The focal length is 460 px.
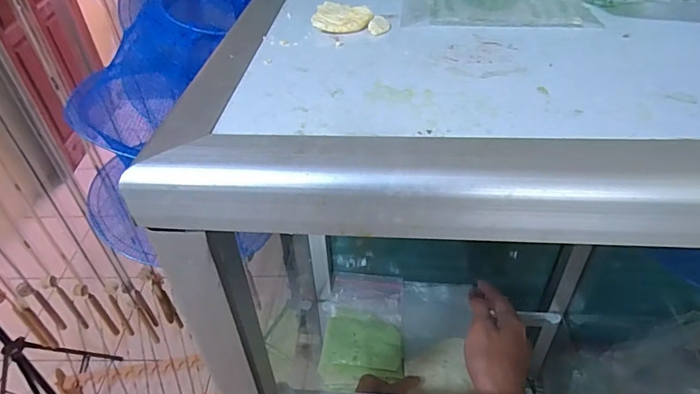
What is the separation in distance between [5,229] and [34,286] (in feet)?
0.58

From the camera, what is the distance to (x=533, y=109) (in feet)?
0.68

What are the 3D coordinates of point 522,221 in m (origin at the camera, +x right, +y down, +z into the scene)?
(0.066, 0.009, 0.179)

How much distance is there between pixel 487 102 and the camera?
0.21m

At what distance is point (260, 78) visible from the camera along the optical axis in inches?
9.41

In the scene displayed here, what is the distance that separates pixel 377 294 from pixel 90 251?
85.9 centimetres

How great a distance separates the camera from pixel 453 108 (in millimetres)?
209

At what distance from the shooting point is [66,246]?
1.10 meters

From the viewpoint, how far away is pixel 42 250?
3.549 feet

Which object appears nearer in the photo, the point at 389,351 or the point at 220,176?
the point at 220,176

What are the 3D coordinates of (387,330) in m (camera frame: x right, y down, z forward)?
(0.049, 0.174, 0.606)

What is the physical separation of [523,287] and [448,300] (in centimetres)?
14.9

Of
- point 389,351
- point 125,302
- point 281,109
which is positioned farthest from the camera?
point 125,302

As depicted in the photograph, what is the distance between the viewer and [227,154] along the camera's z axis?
188mm

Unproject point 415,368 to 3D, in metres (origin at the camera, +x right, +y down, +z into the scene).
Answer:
(0.078, 0.205, 0.559)

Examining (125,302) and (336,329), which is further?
(125,302)

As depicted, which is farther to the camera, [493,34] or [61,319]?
[61,319]

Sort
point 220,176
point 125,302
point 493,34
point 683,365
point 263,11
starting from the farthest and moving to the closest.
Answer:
point 125,302 > point 683,365 > point 263,11 > point 493,34 > point 220,176

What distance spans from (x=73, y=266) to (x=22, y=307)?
0.17m

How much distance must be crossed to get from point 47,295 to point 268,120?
1.23 meters

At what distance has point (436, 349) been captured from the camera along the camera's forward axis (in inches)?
23.11

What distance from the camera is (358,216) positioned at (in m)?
0.18

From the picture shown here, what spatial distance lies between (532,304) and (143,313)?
3.663 feet
